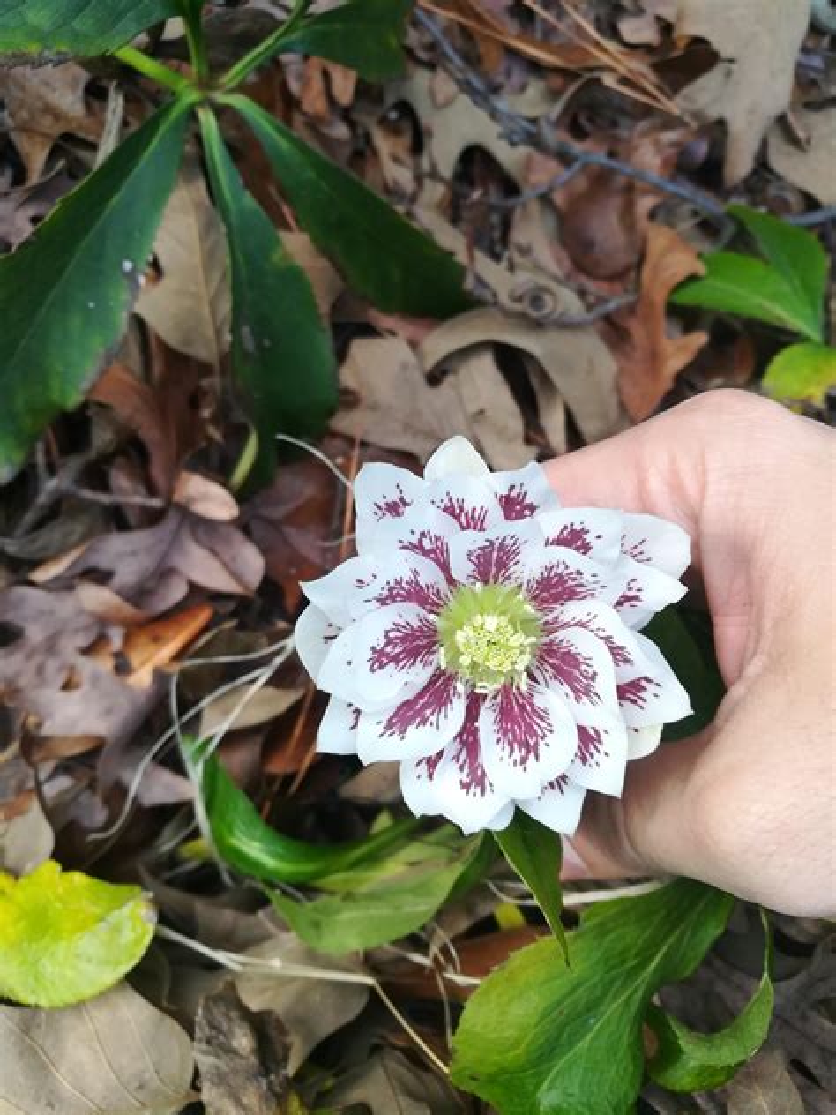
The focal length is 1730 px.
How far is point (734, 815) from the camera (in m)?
0.43
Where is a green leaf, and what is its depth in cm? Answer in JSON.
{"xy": [268, 318], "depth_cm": 54.3}
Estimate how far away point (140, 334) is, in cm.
57.7
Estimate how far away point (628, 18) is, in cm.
61.0
